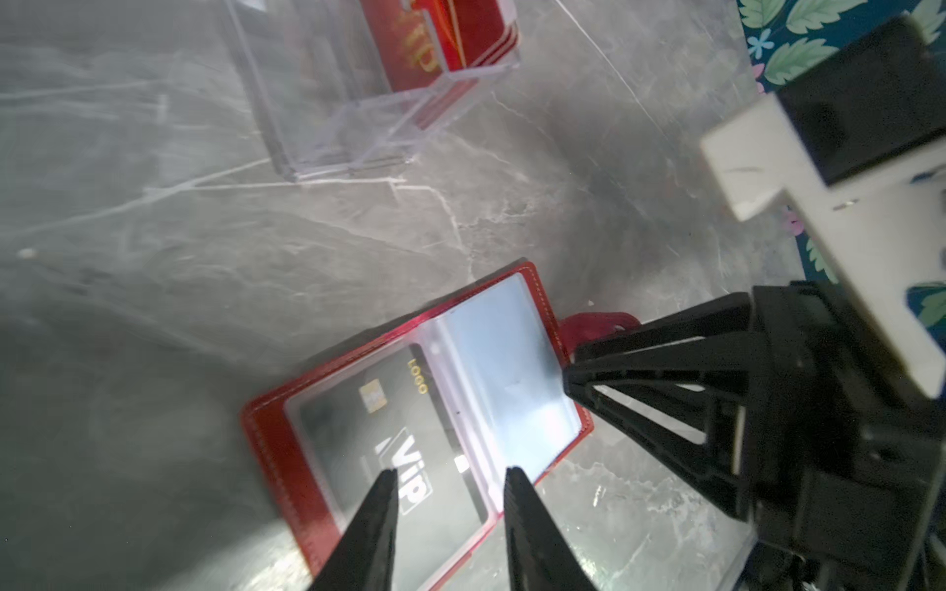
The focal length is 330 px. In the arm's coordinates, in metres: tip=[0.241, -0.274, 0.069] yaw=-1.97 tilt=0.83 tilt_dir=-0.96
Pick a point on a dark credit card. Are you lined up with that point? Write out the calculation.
Dark credit card: pixel (358, 424)
Spot straight below the gripper: (382, 446)
Gap right in the picture ≈ -0.012 m
Gap up in the picture ≈ 0.010 m
Picture right, in the arm's axes = (cos(yaw), sin(yaw)) = (cos(-1.97), sin(-1.97)) = (-0.389, -0.921)
Picture up, in the arm's axes = (-sin(yaw), cos(yaw)) = (0.921, -0.389)
Move = gap right × picture right + gap up × picture up = -0.012 × (-0.389, -0.921) + 0.010 × (0.921, -0.389) = (0.014, 0.007) m
Target = tip + move = (0.241, -0.274) + (0.014, 0.007) = (0.255, -0.267) m
Distance to move = √(0.014² + 0.007²) = 0.016 m
Lined up (within 0.02 m)? 0.016 < 0.02, so yes
